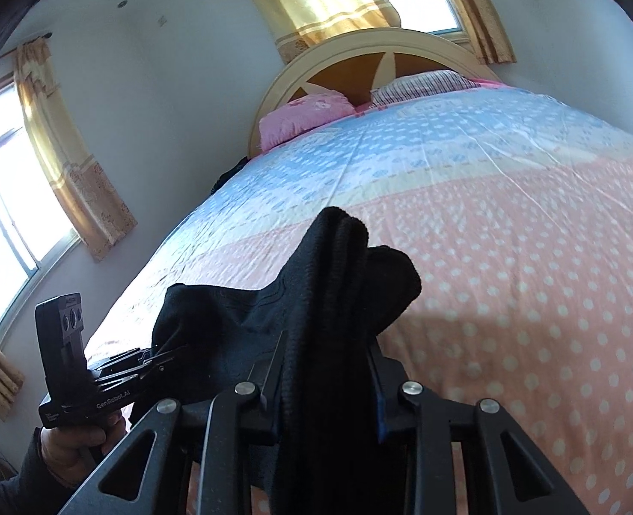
The surface at column 206, row 117 sits 190.3cm from the camera.
Of the surface at column 422, row 320 and the surface at column 256, row 60, the one in front from the camera's view is the surface at column 422, row 320.
The estimated distance from the surface at column 182, row 280 to the surface at column 381, row 396 is 53.7cm.
The vector from the surface at column 422, row 320 to the surface at column 256, row 60 has a length of 213.2cm.
Comparing the surface at column 182, row 280 with the surface at column 381, row 396, the object at greater depth is the surface at column 182, row 280.
The photo places the surface at column 510, row 255 at a depth of 18.7cm.
